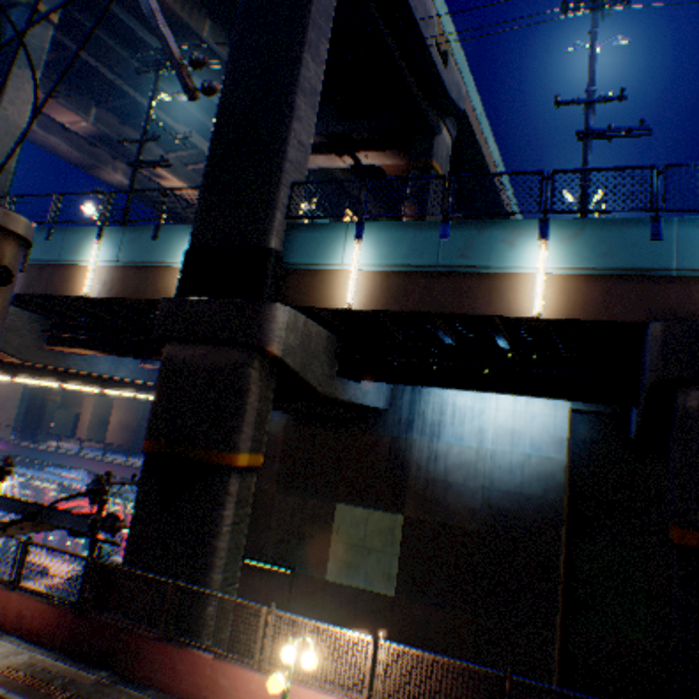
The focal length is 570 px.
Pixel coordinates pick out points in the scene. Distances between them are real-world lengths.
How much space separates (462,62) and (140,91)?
19.2 meters

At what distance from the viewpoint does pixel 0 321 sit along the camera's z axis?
3450 millimetres

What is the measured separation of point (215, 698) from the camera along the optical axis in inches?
502

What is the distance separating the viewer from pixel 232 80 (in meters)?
18.0

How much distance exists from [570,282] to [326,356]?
27.1 feet

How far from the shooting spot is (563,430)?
2102 cm

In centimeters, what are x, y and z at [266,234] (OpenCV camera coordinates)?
(-237, -341, 1643)

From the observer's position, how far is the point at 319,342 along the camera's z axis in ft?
59.2

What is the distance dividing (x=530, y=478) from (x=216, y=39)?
86.6ft

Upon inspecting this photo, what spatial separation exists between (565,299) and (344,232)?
6.42 meters

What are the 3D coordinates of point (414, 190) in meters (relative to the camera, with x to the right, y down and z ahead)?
(3.84, -9.27, 31.82)

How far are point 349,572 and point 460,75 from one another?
89.4ft

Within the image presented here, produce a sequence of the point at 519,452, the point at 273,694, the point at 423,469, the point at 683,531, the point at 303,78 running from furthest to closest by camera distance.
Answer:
the point at 423,469 > the point at 519,452 > the point at 303,78 > the point at 273,694 > the point at 683,531

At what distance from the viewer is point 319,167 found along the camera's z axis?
39.1m

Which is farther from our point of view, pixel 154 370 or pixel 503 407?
pixel 154 370

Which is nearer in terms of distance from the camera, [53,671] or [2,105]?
[53,671]

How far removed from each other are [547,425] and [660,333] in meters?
10.2

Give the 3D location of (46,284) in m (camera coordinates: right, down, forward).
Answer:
(-10.72, -2.44, 20.86)

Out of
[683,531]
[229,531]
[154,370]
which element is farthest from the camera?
[154,370]

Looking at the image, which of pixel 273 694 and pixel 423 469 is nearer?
pixel 273 694

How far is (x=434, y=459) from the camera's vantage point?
22890 millimetres

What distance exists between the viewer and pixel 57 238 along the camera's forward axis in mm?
21041

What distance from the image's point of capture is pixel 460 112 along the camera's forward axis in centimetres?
3147
